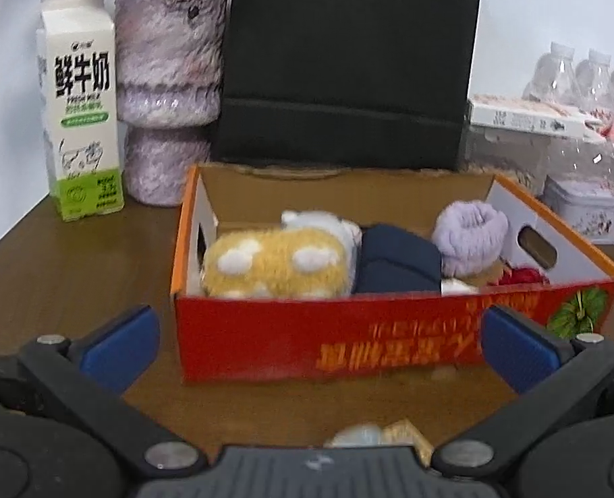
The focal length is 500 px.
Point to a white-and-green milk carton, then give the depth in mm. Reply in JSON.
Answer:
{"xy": [81, 107], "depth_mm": 451}

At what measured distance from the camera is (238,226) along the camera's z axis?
50.6cm

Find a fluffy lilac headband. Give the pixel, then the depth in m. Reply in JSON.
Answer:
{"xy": [479, 238], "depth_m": 0.430}

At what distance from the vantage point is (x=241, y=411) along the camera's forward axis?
0.983 ft

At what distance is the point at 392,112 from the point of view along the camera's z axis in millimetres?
499

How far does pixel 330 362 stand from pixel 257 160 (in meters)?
0.272

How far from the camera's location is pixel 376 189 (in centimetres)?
51.0

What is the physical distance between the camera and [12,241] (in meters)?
0.444

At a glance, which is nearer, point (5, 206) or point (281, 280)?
point (281, 280)

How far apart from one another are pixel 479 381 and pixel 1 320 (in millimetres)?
360

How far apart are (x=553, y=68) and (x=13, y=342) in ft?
2.147

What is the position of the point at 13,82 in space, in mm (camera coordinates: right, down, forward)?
(-412, -218, 586)

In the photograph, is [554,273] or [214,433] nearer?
[214,433]

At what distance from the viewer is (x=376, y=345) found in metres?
0.316

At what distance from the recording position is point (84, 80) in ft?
1.446

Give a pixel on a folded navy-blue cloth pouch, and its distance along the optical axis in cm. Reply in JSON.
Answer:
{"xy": [395, 265], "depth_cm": 38.1}

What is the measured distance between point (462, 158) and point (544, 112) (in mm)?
105

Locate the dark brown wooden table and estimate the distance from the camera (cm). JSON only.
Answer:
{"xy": [54, 275], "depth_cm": 40.4}

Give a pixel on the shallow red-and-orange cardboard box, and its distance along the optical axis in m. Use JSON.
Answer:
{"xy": [395, 336], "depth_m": 0.315}

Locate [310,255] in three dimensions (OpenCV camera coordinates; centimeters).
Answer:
(0.2, 0.4, 32.9)

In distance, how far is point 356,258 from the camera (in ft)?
1.298

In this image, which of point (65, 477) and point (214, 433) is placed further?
point (214, 433)
